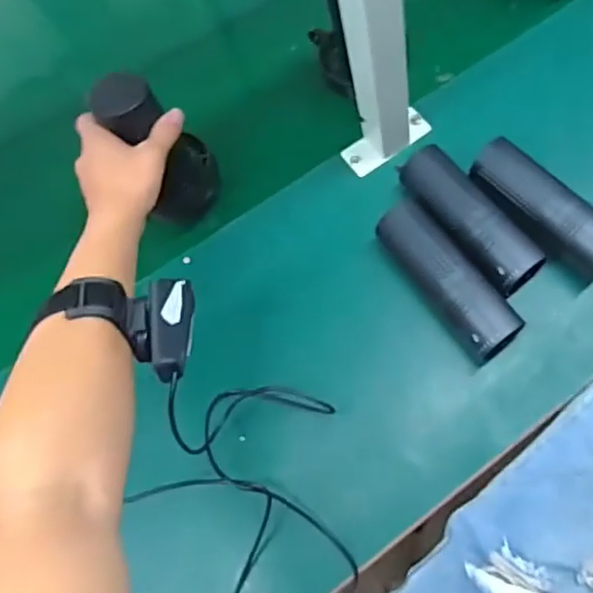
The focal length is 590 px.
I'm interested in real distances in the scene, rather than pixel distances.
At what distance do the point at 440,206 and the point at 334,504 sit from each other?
0.29 m

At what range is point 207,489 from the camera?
0.53m

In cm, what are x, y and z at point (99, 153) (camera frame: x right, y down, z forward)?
(-15.7, -12.4, 51.6)

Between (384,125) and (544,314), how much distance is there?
249 mm

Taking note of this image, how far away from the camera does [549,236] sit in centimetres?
52.3

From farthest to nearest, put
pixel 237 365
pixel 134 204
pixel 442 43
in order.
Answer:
pixel 442 43 → pixel 237 365 → pixel 134 204

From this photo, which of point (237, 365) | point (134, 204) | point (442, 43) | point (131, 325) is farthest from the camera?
point (442, 43)

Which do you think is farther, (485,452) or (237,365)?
(237,365)

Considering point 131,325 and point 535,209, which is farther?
point 535,209

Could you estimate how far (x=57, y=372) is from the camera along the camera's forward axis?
14.83 inches

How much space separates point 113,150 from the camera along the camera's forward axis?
20.17 inches

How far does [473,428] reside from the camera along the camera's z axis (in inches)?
20.83

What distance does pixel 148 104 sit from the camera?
0.54 meters

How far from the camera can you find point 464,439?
1.732ft

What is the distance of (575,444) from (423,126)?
14.41 inches

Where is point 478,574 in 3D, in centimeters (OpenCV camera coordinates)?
(13.2, 19.3, 42.3)

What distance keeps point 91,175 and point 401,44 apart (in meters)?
0.28

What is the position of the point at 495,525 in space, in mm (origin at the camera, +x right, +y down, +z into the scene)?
(156, 172, 452)

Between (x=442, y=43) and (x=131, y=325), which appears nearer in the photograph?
(x=131, y=325)

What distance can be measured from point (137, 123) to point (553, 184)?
0.39 metres

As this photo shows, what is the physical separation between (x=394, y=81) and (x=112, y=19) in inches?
57.67

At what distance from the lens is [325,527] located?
0.54m

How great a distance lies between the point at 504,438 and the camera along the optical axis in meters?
0.52
